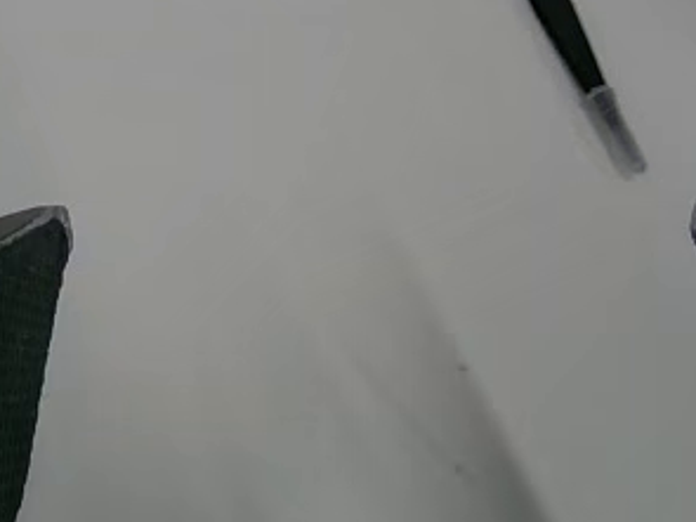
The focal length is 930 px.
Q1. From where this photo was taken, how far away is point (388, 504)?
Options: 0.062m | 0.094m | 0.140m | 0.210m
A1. 0.140m

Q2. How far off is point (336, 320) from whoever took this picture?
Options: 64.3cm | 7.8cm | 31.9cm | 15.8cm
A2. 15.8cm

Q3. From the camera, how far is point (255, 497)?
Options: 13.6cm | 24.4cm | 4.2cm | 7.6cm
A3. 13.6cm

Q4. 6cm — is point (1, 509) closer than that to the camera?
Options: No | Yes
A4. No

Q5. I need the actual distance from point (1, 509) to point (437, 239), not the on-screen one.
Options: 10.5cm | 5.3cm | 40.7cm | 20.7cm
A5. 10.5cm

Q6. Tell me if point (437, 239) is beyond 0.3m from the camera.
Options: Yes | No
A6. No

